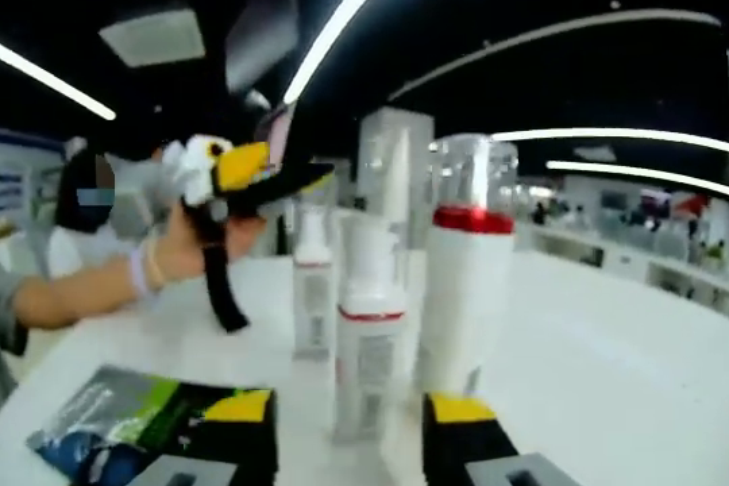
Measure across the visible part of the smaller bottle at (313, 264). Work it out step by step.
True size ≈ 12.2 cm
Opposite edges: (312, 205), (315, 356)
Apparent size = √((315 − 312)² + (356 − 205)²) = 151 px
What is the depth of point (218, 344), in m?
0.243
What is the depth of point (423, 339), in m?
0.165
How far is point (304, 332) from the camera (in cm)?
22.5
